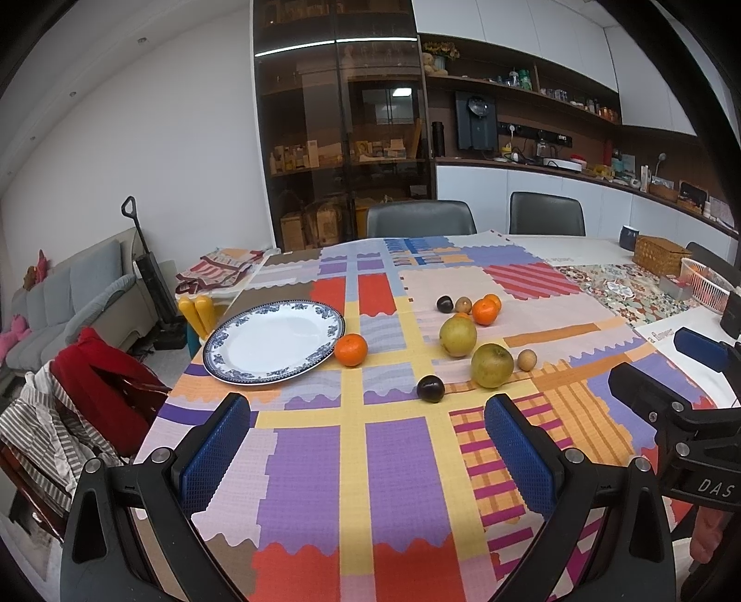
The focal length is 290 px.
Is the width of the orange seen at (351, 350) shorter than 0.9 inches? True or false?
False.
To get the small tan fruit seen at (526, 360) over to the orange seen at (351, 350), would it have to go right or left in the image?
left
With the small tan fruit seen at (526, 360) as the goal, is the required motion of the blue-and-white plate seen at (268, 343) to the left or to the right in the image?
right
